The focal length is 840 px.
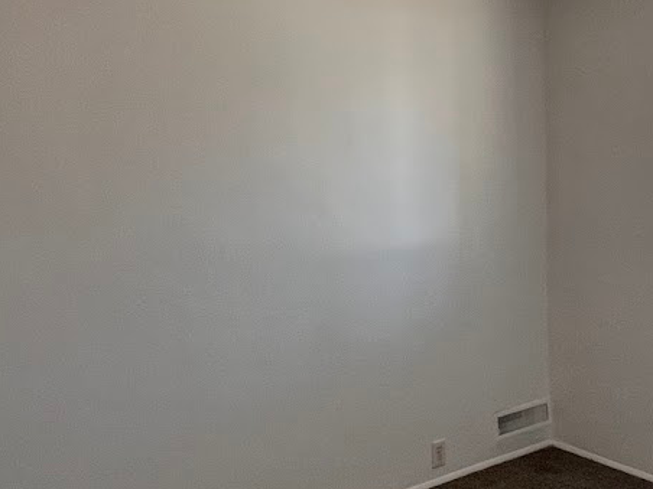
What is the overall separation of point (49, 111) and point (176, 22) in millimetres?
560

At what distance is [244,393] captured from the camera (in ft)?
11.4

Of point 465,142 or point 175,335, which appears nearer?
point 175,335

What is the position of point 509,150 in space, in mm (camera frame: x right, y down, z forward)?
(930, -478, 4181)

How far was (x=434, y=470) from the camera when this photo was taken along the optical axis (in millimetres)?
4053

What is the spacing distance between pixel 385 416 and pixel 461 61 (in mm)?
1698

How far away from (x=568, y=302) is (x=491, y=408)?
68 cm

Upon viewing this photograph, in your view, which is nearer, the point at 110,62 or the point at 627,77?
the point at 110,62

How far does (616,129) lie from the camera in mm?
3902

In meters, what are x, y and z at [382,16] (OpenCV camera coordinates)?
(0.25, -1.01, 3.67)

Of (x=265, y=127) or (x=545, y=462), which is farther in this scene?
(x=545, y=462)

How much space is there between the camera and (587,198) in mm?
4111

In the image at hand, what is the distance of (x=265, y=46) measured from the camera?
3386mm

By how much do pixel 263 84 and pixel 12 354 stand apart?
1322 millimetres

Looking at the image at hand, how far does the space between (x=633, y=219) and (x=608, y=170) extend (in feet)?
0.90

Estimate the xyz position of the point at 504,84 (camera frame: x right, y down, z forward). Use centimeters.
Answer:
(90, -81, 412)

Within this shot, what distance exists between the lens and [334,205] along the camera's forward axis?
3.63m

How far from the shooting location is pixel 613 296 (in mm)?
4039

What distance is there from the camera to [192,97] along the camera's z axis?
325 centimetres

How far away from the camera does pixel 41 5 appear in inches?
115

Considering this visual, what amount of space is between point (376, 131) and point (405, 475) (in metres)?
1.59
